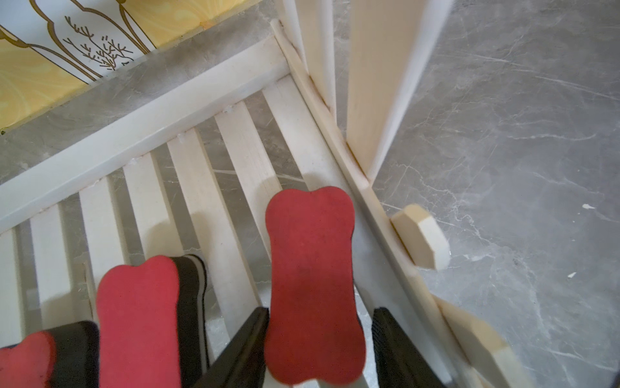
### What's the fingertip-to-target distance if the target is the red eraser at (315,346) (inches)?
0.6 inches

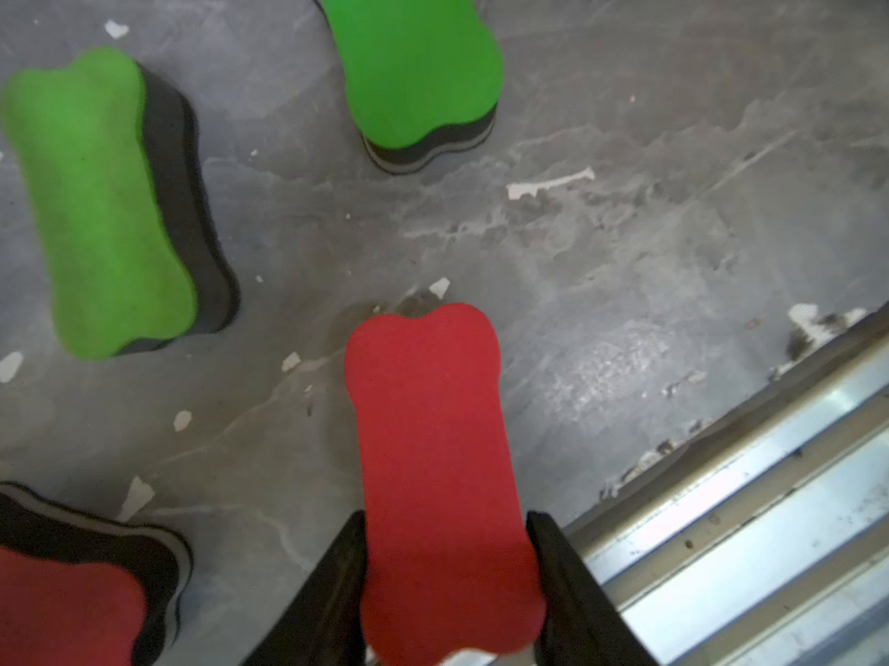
### What's the fingertip-to-target distance if the target is the green eraser at (420,51) (inches)?
4.5 inches

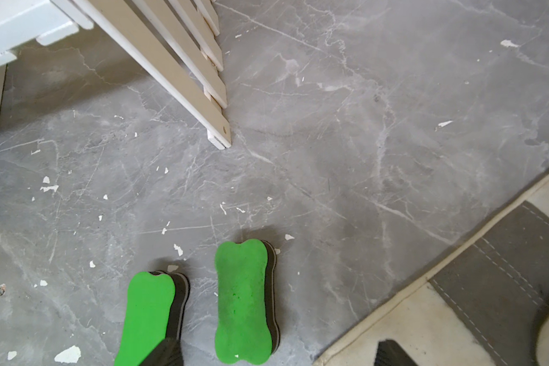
### What's the fingertip-to-target distance if the target is the green eraser at (248,336) (inches)?
3.6 inches

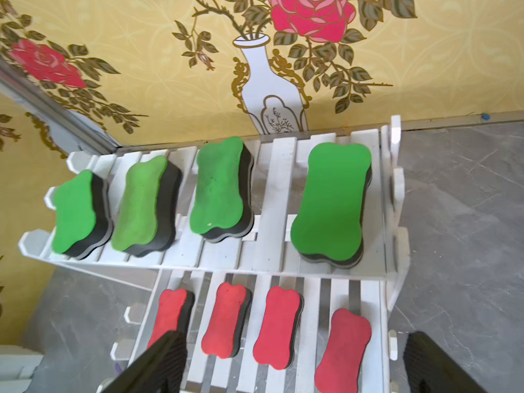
### What's the fingertip-to-target distance if the target is the green eraser at (327,225) (inches)?
2.6 inches

